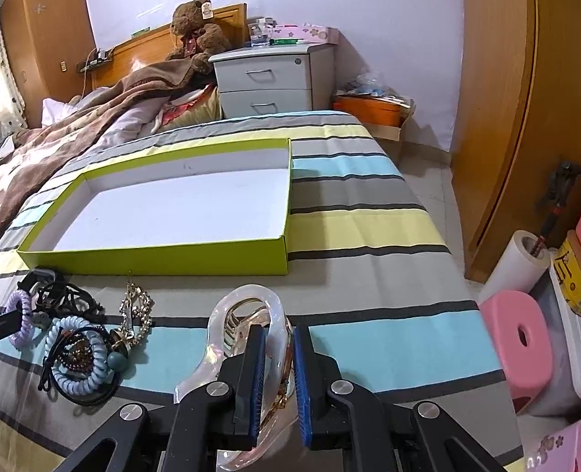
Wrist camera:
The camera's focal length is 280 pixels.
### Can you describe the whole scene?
A bedroom is seen from behind a black gripper over a bed with a striped cover, where an open white box with green edges sits near some hair accessories and jewellery. Behind the bed are a brown blanket, a teddy bear and a grey cabinet with drawers. On the right are a wooden door or panel, a white roll and a pink stool-like object.

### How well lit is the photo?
Bright and evenly lit

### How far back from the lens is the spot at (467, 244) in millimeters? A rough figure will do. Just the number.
749

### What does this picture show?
A black gripper reaches towards a clear, looped object on a striped surface, next to an open green-edged box and a pile of hair ties and jewellery.

